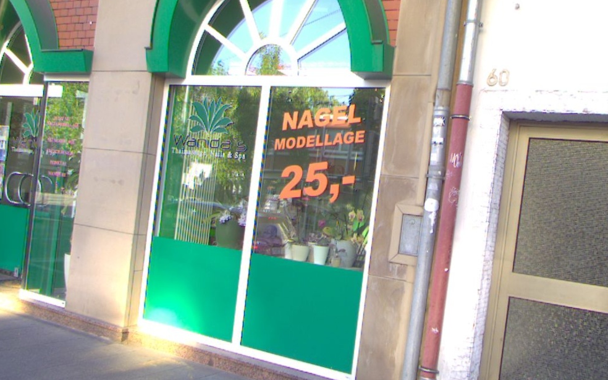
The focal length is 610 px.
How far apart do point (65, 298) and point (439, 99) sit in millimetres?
4462

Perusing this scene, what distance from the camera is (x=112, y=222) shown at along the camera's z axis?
586 centimetres

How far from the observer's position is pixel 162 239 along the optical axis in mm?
5768

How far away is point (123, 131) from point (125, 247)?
1.04 meters

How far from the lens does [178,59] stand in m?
5.65

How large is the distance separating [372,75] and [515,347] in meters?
2.20

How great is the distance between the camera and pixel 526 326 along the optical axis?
13.8ft

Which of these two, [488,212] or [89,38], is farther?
[89,38]

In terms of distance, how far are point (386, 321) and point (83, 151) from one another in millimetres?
3943

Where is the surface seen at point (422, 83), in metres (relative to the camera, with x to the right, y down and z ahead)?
(0.87, -0.74, 4.42)

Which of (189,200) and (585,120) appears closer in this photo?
(585,120)

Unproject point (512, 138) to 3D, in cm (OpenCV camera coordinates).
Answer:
(153, -37, 439)

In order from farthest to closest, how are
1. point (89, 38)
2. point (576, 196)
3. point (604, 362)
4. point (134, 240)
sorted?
point (89, 38), point (134, 240), point (576, 196), point (604, 362)

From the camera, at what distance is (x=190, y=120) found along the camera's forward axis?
19.6 feet

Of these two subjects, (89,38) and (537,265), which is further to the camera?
(89,38)

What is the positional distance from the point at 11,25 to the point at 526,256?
6.81m

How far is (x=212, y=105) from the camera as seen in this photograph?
5527 millimetres

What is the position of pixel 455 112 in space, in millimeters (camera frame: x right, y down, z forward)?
(1059, -516, 4209)

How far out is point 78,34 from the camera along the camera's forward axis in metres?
6.44

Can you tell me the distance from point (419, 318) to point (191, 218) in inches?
109

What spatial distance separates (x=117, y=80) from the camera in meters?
5.98

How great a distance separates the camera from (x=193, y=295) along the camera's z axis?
17.9 feet

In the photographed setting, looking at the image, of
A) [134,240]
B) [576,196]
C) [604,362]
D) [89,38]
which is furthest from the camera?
[89,38]
